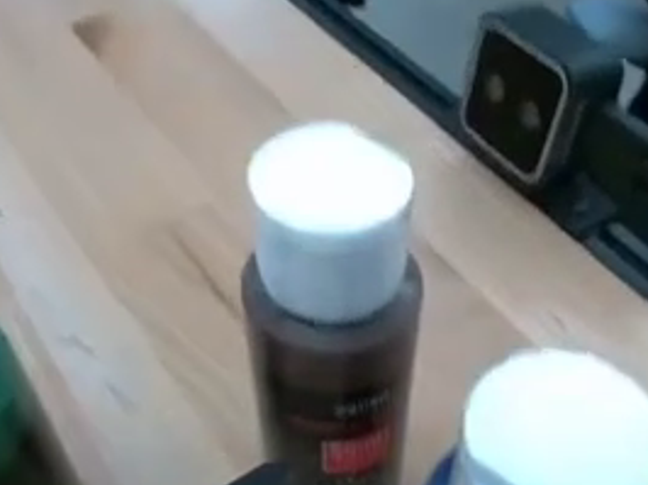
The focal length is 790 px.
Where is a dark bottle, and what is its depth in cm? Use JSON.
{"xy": [330, 271], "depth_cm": 12.7}
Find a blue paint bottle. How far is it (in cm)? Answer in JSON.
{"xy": [546, 483], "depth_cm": 9.6}
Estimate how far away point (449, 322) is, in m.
0.245
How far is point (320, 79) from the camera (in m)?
0.320
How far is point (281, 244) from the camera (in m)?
0.125
